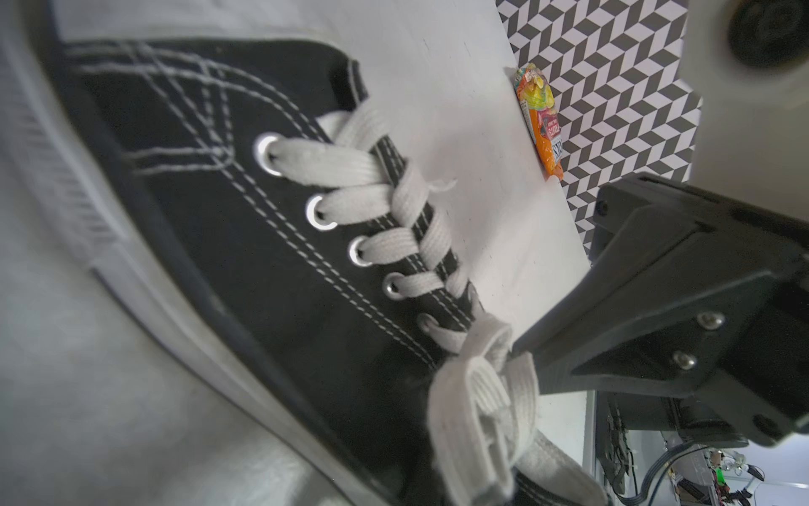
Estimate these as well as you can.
<question>If the gripper must move toward the shoe, should it shift left or right in this view?</question>
<answer>left</answer>
<question>Starting from the middle of the photo, should the arm slide left or right to avoid the shoe?</question>
<answer>right</answer>
